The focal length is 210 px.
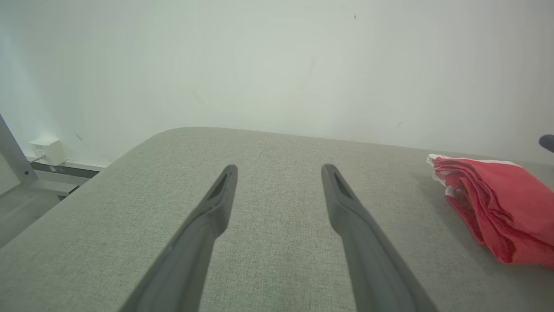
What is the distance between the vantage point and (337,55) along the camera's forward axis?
1.730 feet

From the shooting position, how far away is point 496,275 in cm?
19.3

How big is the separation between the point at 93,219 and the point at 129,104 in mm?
540

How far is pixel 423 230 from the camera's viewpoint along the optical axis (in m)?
0.236

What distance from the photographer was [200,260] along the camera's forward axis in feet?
0.228

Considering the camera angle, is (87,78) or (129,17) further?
(87,78)

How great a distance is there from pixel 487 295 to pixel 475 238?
66mm

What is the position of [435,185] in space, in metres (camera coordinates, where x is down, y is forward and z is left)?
(0.031, 0.311, -0.240)

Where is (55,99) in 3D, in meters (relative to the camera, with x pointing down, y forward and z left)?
(-0.218, 0.657, 0.746)

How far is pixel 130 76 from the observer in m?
0.601

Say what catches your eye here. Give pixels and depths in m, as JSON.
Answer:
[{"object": "garment", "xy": [497, 207], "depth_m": 0.198}]

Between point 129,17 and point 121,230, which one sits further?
point 129,17

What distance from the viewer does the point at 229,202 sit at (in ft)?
0.297

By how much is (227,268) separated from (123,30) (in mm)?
688

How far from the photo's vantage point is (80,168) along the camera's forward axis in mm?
760

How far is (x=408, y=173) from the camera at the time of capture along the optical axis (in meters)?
0.335

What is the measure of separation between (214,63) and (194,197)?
44.1 cm

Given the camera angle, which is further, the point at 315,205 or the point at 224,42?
the point at 224,42
